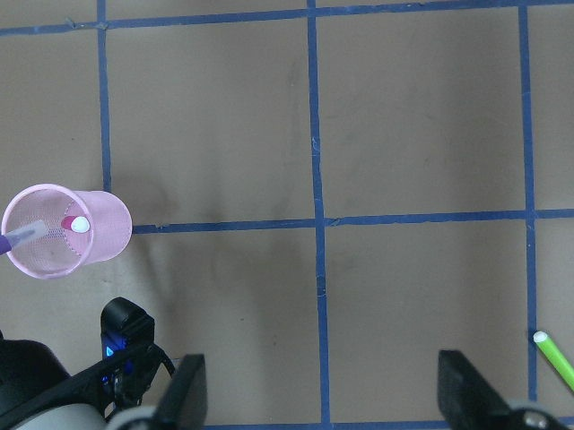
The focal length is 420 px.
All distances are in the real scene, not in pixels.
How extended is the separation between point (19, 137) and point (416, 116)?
46.5 centimetres

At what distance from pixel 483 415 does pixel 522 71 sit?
1.546ft

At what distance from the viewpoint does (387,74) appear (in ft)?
1.563

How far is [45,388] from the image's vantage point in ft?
0.798

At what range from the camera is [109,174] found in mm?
489

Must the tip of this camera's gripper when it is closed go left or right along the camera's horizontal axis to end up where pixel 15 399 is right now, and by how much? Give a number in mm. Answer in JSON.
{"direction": "left", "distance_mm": 164}

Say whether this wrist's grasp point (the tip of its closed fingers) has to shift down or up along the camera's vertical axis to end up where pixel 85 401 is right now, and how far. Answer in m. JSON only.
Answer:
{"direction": "down", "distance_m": 0.059}

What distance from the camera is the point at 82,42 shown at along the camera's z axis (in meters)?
0.486

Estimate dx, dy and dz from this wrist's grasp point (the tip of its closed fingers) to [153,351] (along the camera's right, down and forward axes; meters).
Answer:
(-0.112, 0.044, 0.149)

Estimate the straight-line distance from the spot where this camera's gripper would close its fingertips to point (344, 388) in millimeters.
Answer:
362

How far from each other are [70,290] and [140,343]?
247 mm

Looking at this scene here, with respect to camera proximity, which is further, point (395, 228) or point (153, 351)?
point (395, 228)

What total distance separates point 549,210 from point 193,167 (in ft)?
1.351

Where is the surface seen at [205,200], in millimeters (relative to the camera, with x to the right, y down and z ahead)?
(-97, -17, 486)

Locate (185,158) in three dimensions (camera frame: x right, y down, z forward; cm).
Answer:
(-12.1, -6.6, 48.6)

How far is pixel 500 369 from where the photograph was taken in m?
0.481

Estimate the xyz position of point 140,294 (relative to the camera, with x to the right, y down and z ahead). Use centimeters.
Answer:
(-17.5, 9.3, 49.1)

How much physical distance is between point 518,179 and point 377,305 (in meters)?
0.217

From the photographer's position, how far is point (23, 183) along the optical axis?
493 mm

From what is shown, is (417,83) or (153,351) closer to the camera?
(153,351)

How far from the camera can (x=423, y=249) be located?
0.480 m

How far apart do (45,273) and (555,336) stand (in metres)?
0.552

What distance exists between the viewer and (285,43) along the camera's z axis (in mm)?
479

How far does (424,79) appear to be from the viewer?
1.559ft
